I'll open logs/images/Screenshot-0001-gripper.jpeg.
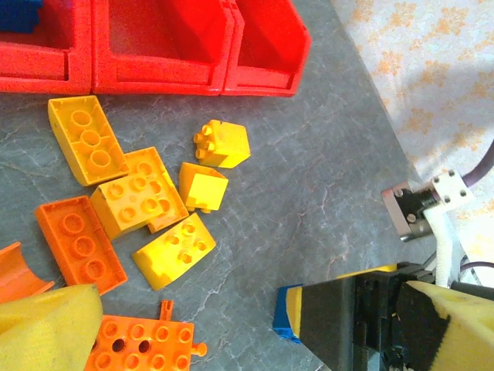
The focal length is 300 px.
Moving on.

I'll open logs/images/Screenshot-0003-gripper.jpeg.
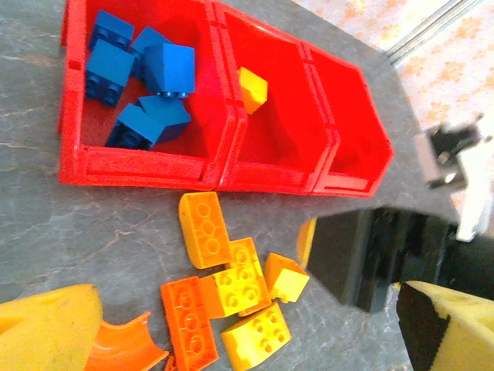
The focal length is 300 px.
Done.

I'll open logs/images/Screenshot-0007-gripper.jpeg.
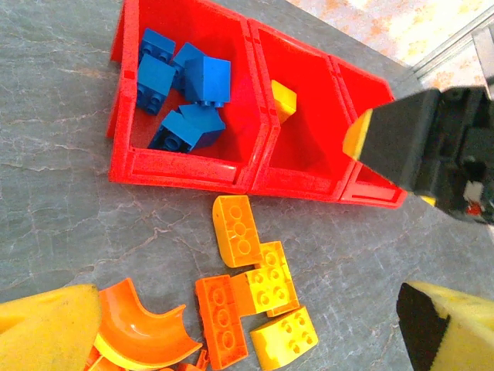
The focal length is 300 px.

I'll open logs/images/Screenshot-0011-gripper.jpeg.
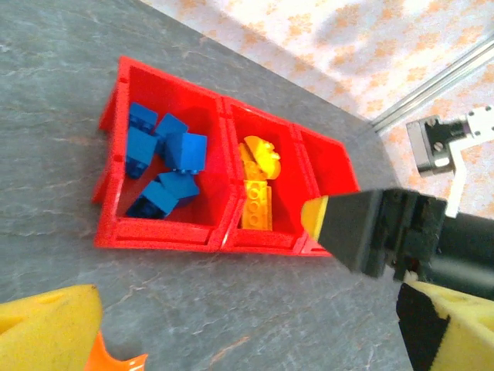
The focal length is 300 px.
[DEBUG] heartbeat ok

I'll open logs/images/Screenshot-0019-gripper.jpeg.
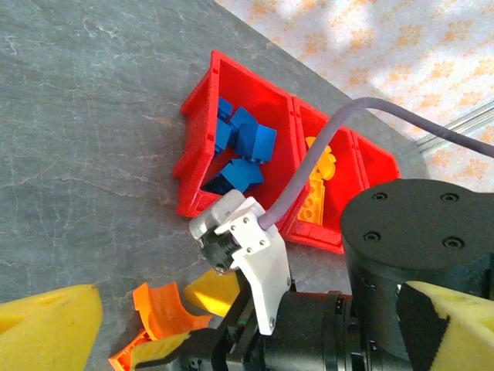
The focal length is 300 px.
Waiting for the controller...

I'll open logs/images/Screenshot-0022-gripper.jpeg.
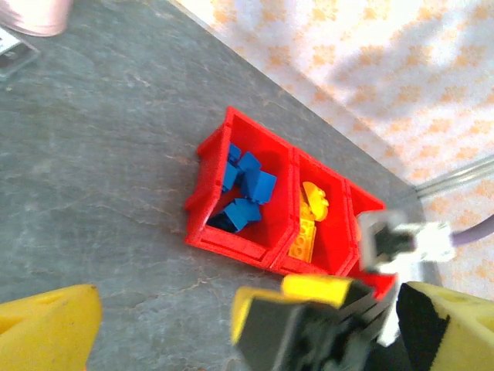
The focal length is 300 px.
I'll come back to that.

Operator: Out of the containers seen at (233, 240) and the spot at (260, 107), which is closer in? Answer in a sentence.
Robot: In this photo, of the containers seen at (233, 240) and the spot at (260, 107), the one closer to the camera is the containers seen at (233, 240).
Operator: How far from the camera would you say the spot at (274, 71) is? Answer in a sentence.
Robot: Looking through the camera, the spot at (274, 71) is about 66.0 centimetres away.
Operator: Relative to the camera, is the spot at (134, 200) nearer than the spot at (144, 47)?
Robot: yes
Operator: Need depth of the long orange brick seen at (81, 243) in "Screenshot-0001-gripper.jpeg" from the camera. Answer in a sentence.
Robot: The camera sees the long orange brick seen at (81, 243) in "Screenshot-0001-gripper.jpeg" at a depth of 19.2 centimetres.
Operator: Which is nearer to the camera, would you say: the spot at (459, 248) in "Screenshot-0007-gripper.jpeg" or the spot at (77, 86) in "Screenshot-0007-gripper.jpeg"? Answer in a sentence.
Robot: The spot at (459, 248) in "Screenshot-0007-gripper.jpeg" and the spot at (77, 86) in "Screenshot-0007-gripper.jpeg" differ in depth, and the closer of them is the spot at (77, 86) in "Screenshot-0007-gripper.jpeg".
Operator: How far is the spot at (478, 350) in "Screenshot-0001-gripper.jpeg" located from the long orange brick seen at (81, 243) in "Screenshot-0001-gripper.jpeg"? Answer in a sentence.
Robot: Taking depth into account, the spot at (478, 350) in "Screenshot-0001-gripper.jpeg" and the long orange brick seen at (81, 243) in "Screenshot-0001-gripper.jpeg" are 20.0 centimetres apart.
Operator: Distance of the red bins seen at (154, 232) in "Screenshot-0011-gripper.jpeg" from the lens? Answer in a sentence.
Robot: The estimated depth of the red bins seen at (154, 232) in "Screenshot-0011-gripper.jpeg" from the camera is 27.6 centimetres.
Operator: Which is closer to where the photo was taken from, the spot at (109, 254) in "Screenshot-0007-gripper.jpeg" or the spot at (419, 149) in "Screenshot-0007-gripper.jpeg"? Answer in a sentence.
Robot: From the camera's viewpoint, the closer of the spot at (109, 254) in "Screenshot-0007-gripper.jpeg" and the spot at (419, 149) in "Screenshot-0007-gripper.jpeg" is the spot at (419, 149) in "Screenshot-0007-gripper.jpeg".
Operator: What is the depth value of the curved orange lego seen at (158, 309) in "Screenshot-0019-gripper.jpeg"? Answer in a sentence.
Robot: The curved orange lego seen at (158, 309) in "Screenshot-0019-gripper.jpeg" has a depth from the camera of 24.5 centimetres.
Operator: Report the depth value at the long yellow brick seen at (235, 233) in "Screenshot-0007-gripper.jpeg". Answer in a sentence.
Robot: The long yellow brick seen at (235, 233) in "Screenshot-0007-gripper.jpeg" sits 26.6 centimetres from the camera.
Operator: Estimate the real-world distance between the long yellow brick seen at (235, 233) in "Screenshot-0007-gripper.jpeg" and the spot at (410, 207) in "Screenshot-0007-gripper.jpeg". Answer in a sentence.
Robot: The Euclidean distance from the long yellow brick seen at (235, 233) in "Screenshot-0007-gripper.jpeg" to the spot at (410, 207) in "Screenshot-0007-gripper.jpeg" measures 34.9 centimetres.
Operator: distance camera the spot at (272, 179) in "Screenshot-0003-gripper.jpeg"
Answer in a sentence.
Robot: Judging by eye, the spot at (272, 179) in "Screenshot-0003-gripper.jpeg" is 30.2 centimetres from the camera.
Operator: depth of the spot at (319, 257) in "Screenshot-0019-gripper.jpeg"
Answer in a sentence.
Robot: The camera is separated from the spot at (319, 257) in "Screenshot-0019-gripper.jpeg" by 41.6 centimetres.
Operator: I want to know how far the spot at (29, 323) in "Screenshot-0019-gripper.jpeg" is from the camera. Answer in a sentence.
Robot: Seen from the camera, the spot at (29, 323) in "Screenshot-0019-gripper.jpeg" lies at a depth of 6.9 centimetres.
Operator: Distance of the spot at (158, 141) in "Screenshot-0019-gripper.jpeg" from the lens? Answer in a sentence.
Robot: Seen from the camera, the spot at (158, 141) in "Screenshot-0019-gripper.jpeg" lies at a depth of 33.8 centimetres.
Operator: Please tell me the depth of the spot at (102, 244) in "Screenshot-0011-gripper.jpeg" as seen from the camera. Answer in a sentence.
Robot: The estimated depth of the spot at (102, 244) in "Screenshot-0011-gripper.jpeg" from the camera is 25.2 centimetres.
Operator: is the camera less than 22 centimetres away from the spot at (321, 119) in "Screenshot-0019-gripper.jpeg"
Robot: no
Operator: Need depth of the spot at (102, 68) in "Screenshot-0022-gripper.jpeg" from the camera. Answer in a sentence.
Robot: The estimated depth of the spot at (102, 68) in "Screenshot-0022-gripper.jpeg" from the camera is 40.0 centimetres.
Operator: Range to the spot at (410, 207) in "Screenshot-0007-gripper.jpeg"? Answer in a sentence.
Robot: Along the camera's viewing axis, the spot at (410, 207) in "Screenshot-0007-gripper.jpeg" is 48.1 centimetres out.
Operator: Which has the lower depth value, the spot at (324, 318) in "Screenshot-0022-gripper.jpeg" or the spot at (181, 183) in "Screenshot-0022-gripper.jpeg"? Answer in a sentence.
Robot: Between the spot at (324, 318) in "Screenshot-0022-gripper.jpeg" and the spot at (181, 183) in "Screenshot-0022-gripper.jpeg", the lens is nearest to the spot at (324, 318) in "Screenshot-0022-gripper.jpeg".
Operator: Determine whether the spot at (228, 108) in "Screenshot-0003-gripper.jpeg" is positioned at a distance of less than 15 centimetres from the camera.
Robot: no
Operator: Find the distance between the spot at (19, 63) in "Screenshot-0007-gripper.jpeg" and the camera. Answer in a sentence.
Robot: The distance from the camera to the spot at (19, 63) in "Screenshot-0007-gripper.jpeg" is 25.1 centimetres.
